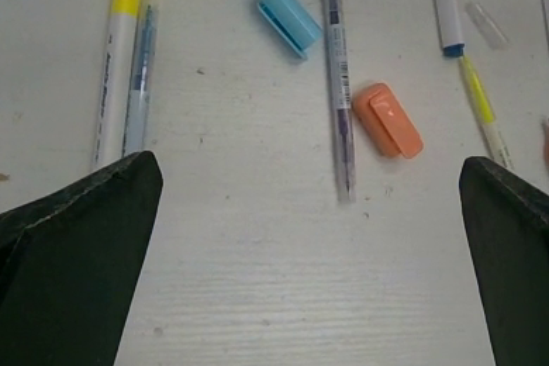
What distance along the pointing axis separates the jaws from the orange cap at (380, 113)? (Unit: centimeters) 11.1 cm
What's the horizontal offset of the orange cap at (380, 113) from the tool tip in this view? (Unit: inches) right: 1.4 in
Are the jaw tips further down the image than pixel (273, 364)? no
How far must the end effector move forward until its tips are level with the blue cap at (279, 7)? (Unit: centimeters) 14.4 cm
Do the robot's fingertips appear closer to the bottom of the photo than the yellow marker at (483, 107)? yes
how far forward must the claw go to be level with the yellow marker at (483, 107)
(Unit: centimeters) 13.6 cm
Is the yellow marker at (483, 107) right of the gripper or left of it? right
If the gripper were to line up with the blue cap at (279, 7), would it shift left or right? left
